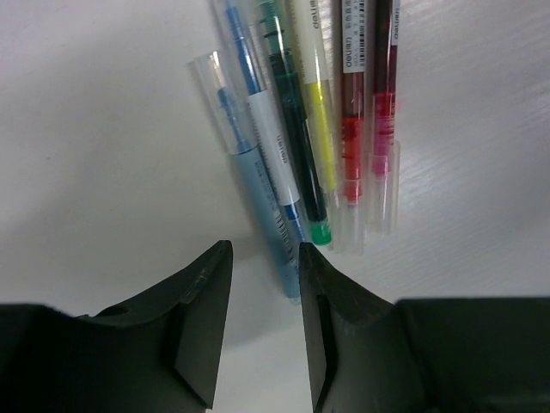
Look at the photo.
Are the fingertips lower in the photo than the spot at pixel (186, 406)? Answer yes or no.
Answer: No
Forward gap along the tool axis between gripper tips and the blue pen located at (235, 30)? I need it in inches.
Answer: 1.9 inches
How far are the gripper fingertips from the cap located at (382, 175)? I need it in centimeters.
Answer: 6.2 centimeters
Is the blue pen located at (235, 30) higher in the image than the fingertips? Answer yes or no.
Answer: Yes
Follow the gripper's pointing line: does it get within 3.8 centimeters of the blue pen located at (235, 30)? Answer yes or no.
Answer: No
